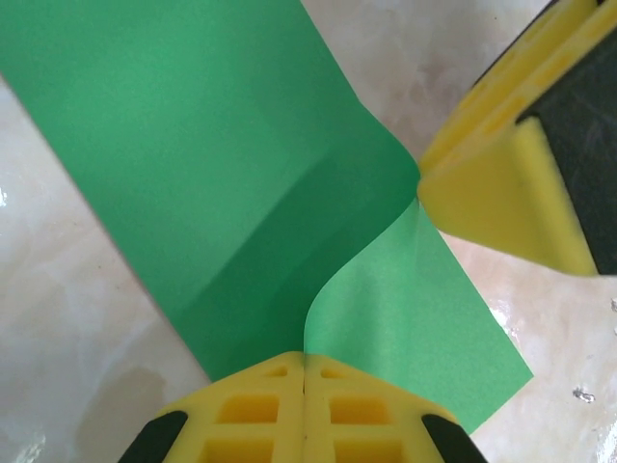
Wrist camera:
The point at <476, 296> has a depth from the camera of 5.7 inches.
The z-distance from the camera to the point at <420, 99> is 5.9 inches.
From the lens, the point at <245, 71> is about 4.9 inches away.
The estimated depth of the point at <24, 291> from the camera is 3.7 inches.
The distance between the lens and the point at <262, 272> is 4.7 inches.
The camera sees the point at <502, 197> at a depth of 2.9 inches.
